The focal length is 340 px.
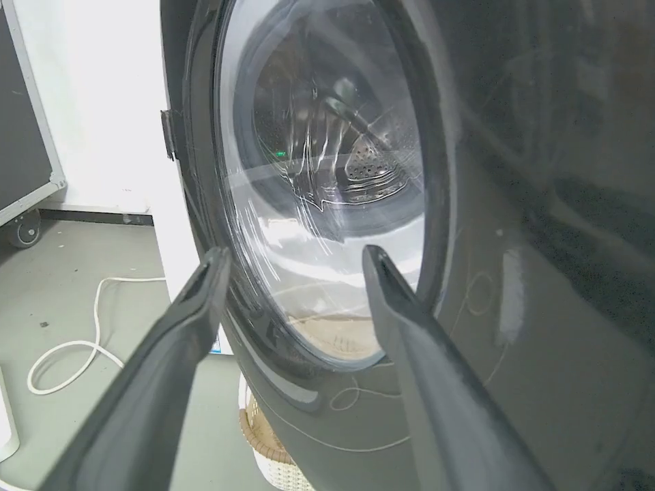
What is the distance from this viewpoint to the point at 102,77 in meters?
0.893

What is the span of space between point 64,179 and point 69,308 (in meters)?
0.536

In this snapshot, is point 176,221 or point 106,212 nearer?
point 176,221

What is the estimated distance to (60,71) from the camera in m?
0.882

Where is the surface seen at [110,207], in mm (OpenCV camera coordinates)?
(-771, -133, 1123)

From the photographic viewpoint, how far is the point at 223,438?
552 millimetres

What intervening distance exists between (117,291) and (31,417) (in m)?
0.352

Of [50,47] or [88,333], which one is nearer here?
[88,333]

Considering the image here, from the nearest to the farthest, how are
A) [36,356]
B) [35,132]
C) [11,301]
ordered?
[36,356], [11,301], [35,132]

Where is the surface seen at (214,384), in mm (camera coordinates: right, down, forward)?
(-219, 269, 636)

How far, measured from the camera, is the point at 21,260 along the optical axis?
3.090 ft

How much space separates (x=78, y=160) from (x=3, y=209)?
0.269 meters

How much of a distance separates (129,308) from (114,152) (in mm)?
541

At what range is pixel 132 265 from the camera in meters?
0.946

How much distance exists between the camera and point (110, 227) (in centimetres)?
112.9

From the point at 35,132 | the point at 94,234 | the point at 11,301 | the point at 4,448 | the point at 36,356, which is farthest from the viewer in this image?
the point at 94,234

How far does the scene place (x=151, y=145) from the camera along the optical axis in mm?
429

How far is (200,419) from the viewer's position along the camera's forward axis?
0.575 m

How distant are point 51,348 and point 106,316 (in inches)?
4.97

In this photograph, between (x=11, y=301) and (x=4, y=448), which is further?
(x=11, y=301)

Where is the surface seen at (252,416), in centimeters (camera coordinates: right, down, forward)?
(-10.4, 23.9, 46.2)

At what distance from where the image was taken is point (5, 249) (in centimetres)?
98.6

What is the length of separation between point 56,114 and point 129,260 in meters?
0.517
